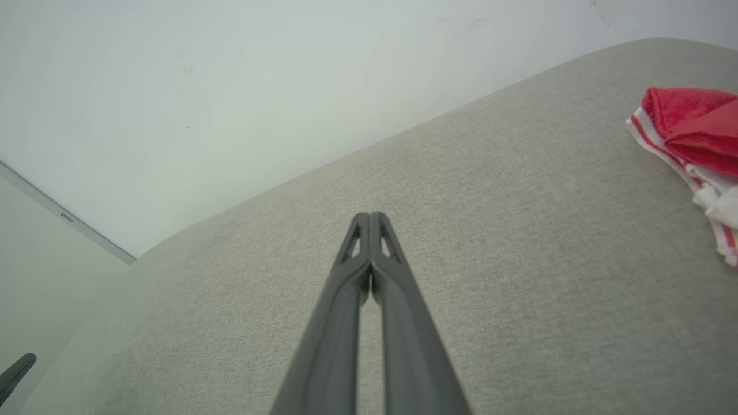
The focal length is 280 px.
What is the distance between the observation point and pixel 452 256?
0.734 ft

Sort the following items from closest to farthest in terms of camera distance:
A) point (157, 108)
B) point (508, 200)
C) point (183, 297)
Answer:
point (508, 200)
point (183, 297)
point (157, 108)

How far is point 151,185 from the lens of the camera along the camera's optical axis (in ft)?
2.570

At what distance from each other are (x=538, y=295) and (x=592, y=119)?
19.7 centimetres

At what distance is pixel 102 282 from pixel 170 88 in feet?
2.646

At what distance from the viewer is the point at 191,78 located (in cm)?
59.6

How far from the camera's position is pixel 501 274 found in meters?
0.198

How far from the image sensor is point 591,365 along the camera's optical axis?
0.144 meters

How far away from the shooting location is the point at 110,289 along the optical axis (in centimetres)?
57.8

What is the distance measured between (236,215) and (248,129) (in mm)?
236

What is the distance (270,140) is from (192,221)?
1.349 ft

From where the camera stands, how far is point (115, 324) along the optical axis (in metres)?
0.419

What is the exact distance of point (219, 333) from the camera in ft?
0.941

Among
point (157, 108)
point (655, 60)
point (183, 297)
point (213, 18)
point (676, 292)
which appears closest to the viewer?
point (676, 292)

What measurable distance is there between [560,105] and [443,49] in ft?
0.963

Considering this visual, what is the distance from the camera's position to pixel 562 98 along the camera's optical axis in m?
0.314

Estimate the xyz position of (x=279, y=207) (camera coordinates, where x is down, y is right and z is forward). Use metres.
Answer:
(0.004, -0.138, 0.448)

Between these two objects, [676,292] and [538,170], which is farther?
[538,170]

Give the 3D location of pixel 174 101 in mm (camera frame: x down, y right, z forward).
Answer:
(-235, -437, 630)

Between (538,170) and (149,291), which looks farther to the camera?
(149,291)

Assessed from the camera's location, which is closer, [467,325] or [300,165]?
[467,325]

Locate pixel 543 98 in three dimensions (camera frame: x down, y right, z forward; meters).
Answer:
(-0.127, 0.211, 0.332)

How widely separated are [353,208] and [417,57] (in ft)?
1.201
